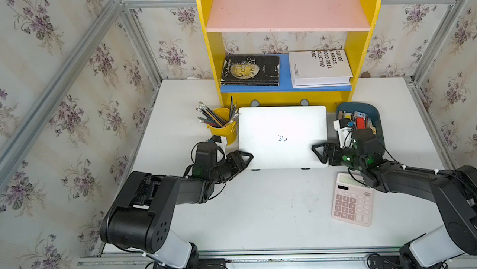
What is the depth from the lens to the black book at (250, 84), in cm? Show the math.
True size ≈ 20.9 cm
Edges: (222, 85), (279, 84)
Size in the image = √((279 − 222)² + (85 − 84)²) = 57 px
Focal length ≈ 270 px
Distance from the camera = focal length × true size ÷ size in the image = 270 × 20.9 ÷ 57 = 99.0 cm
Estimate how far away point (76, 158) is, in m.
0.781
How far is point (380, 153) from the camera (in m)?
0.731
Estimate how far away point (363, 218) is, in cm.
83.0
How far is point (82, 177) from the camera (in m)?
0.795
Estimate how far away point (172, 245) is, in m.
0.565
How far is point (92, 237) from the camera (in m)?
0.826
